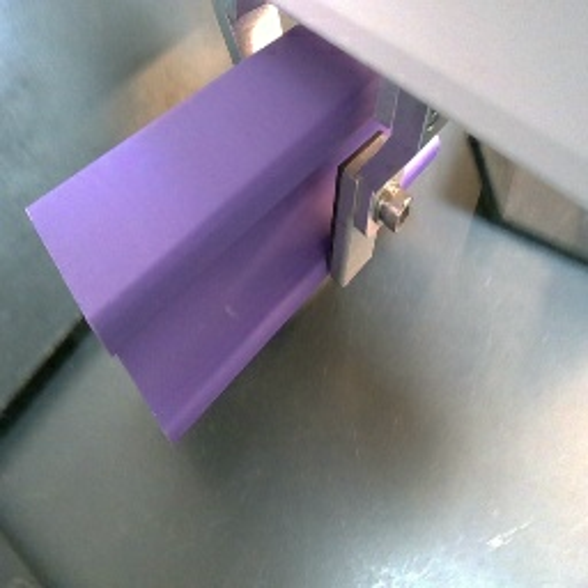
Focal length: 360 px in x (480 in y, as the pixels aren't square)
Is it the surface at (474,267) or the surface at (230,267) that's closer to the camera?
surface at (230,267)

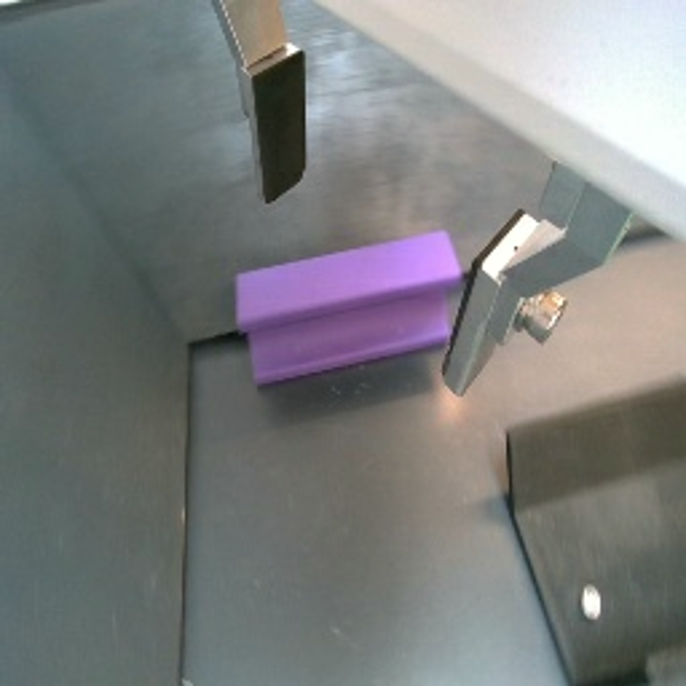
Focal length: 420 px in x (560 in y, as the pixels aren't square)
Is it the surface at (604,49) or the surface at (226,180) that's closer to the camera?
surface at (604,49)

